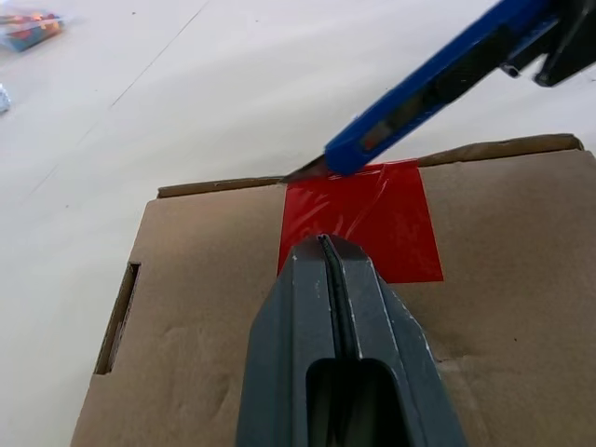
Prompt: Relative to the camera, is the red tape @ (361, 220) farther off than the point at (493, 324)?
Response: yes

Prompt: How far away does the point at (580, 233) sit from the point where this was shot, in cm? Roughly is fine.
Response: about 9 cm

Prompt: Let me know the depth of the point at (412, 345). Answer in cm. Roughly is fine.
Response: about 6 cm

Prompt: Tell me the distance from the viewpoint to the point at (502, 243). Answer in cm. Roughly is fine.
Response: about 10 cm

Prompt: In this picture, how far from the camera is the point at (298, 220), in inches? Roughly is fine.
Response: about 4 in

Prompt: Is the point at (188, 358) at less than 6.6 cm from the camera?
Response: no

